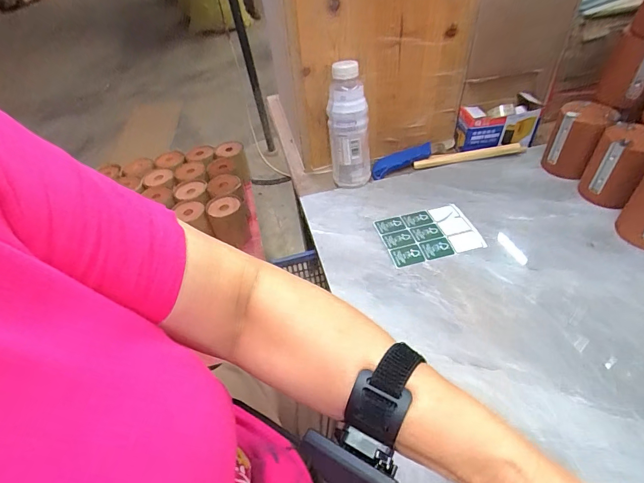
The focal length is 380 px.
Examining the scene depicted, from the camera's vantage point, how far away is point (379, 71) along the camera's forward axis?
0.628 meters

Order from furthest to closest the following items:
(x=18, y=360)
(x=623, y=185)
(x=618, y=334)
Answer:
(x=623, y=185) > (x=618, y=334) > (x=18, y=360)

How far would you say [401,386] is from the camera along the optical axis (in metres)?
0.235

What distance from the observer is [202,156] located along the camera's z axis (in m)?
1.061

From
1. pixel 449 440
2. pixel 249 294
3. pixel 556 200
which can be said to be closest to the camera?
pixel 449 440

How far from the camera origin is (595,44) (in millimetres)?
670

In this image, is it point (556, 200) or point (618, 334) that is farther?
point (556, 200)

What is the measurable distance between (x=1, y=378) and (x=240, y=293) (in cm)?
14.1

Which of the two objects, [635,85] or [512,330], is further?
[635,85]

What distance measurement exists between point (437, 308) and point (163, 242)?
1.165 ft

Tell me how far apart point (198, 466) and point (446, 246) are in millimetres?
442

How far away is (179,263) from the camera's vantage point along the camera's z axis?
0.742 feet

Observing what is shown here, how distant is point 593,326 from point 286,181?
1581 millimetres

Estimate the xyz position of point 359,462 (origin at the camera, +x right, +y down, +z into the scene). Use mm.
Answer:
(24, 141, 239)

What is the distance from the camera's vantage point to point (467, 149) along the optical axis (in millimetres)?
716

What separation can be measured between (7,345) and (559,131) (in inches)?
28.28

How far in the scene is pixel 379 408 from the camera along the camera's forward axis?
232 millimetres

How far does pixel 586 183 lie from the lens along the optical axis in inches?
23.18

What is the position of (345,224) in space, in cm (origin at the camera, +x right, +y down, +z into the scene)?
(3.8, -2.7, 60.3)

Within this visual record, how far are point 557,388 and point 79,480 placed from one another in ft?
1.394

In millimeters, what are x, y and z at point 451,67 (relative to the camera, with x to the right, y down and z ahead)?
(227, -304, 656)

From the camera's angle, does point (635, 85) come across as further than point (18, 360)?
Yes

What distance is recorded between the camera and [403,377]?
23.9 centimetres
